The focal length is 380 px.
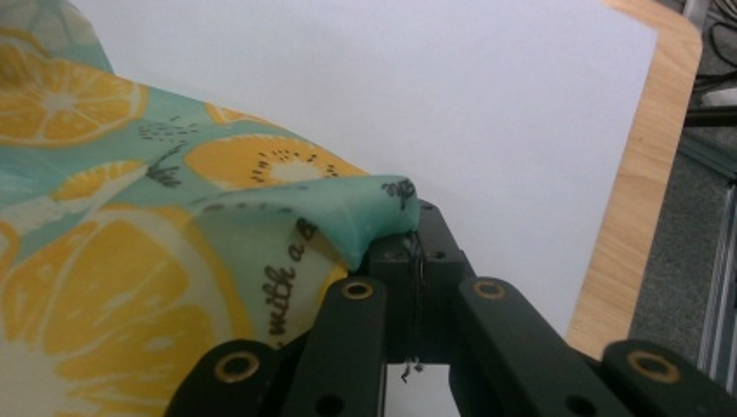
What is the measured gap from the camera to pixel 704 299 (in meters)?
0.963

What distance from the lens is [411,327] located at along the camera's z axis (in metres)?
0.081

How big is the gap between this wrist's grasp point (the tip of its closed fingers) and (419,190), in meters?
0.064

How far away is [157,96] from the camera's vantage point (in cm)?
14.2

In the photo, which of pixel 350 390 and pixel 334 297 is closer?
pixel 350 390

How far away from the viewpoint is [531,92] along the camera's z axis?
20.4 centimetres

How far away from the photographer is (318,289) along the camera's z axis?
82 millimetres

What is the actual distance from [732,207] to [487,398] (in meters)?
1.444

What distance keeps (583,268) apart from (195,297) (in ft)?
0.556

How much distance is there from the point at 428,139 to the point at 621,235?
0.118m

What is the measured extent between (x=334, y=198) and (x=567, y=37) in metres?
0.211

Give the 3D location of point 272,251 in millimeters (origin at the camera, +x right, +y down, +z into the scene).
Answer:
(-20, 9, 79)

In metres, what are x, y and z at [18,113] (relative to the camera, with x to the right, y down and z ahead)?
(-0.112, -0.030, 0.121)

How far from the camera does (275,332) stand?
78 mm

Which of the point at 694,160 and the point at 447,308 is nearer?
the point at 447,308

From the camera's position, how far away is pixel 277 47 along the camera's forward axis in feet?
0.617

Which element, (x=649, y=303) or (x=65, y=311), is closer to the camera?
(x=65, y=311)

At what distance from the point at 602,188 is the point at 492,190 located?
0.062 metres

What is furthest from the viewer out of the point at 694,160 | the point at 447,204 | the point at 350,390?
the point at 694,160

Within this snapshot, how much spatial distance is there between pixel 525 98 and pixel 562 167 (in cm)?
4.2

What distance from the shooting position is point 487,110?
195 millimetres

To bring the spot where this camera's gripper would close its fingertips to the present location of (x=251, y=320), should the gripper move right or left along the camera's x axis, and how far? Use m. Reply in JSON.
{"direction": "left", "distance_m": 0.033}

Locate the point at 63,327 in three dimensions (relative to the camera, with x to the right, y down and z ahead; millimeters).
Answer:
(-59, 23, 72)

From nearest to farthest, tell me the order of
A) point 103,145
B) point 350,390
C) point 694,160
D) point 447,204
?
point 350,390 → point 103,145 → point 447,204 → point 694,160

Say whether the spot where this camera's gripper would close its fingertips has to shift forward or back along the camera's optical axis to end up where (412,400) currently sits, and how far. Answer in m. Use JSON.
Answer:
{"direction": "forward", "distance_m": 0.031}

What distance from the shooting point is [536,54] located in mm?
213

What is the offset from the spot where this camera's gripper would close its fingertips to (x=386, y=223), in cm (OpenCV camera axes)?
(-0.4, -0.3, -2.0)
